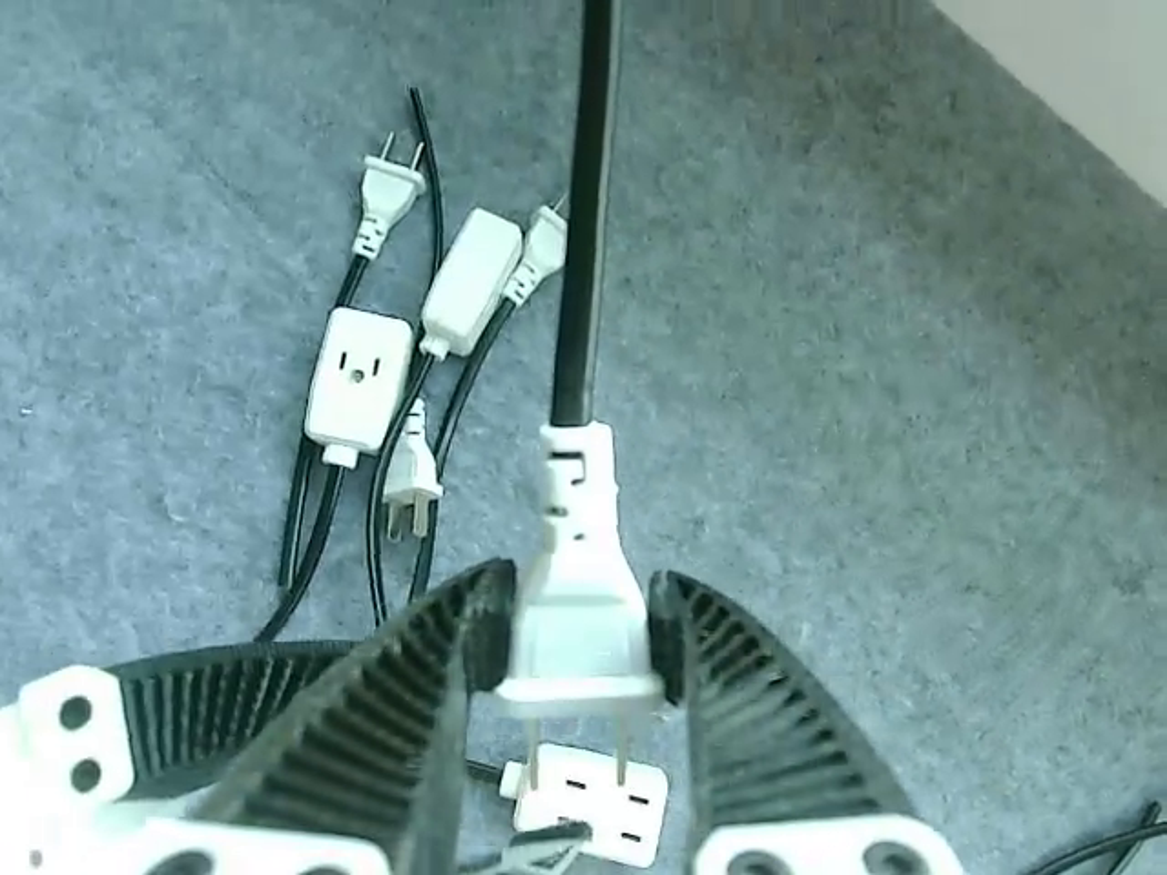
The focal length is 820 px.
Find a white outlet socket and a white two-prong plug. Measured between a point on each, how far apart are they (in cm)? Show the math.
White outlet socket: at (586, 801), depth ~ 27.8 cm
White two-prong plug: at (577, 642), depth ~ 12.2 cm
Offset in the image plane ~ 9.2 cm
Depth offset = 27.8 - 12.2 = 15.6 cm
Total distance = sqrt(offset in the image plane**2 + depth offset**2) = sqrt(9.2**2 + 15.6**2) = 18.1 cm
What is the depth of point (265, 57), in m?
0.34
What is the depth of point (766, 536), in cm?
32.7
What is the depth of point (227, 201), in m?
0.33
